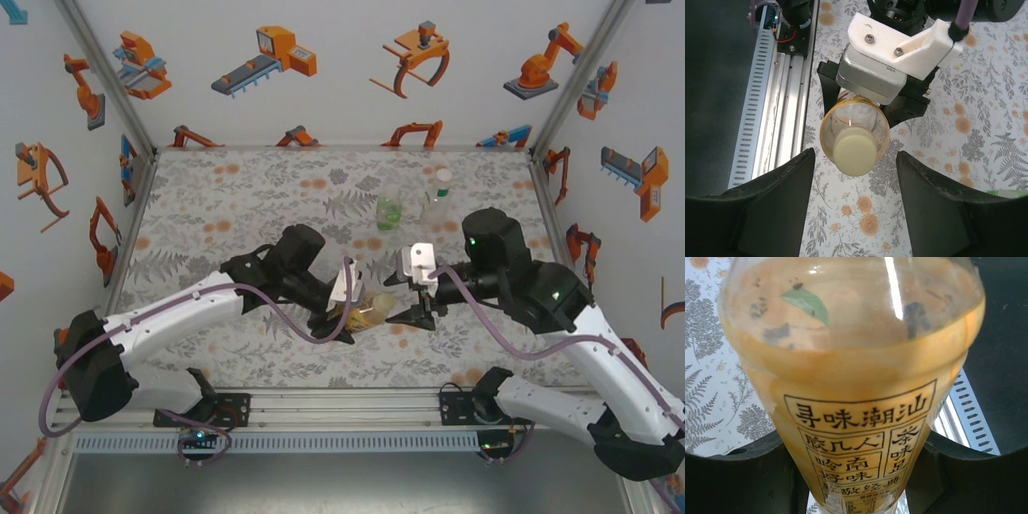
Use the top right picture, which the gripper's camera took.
Find the distance between the pale yellow cap seen at (855, 153) and the camera. Give it in cm. Round it.

14 centimeters.

